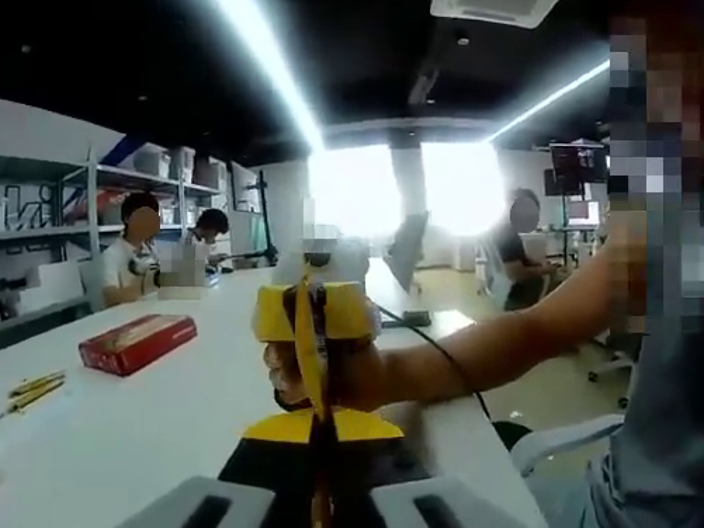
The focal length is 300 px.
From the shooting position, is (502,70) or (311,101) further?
(311,101)

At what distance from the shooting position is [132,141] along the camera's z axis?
2.724 m

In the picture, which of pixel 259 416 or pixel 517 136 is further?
pixel 517 136

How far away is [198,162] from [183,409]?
14.750 ft

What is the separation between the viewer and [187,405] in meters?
0.318

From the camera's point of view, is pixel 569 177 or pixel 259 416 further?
pixel 569 177

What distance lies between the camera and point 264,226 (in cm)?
224.2

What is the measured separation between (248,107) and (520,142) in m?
4.763

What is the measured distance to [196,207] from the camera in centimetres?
374.5

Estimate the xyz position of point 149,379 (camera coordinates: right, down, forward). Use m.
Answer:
(-0.330, 0.190, 0.377)

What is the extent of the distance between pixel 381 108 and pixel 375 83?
748 mm

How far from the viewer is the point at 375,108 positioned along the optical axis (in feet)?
13.844

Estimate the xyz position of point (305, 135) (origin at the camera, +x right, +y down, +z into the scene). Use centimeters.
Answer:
(-75.5, -216.4, 461.7)

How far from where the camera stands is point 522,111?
3559mm

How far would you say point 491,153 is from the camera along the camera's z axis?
471.1 centimetres

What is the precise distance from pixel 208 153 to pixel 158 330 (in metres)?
4.548

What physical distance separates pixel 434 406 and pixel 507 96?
15.630ft

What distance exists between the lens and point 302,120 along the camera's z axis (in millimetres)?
3975

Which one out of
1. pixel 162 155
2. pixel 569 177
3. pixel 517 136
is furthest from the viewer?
pixel 517 136

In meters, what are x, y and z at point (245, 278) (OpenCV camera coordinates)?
(-0.572, 0.078, 1.520)

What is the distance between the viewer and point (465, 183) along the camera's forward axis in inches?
187.13

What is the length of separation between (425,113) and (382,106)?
0.674 metres

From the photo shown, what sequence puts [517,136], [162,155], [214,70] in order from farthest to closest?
[517,136]
[162,155]
[214,70]
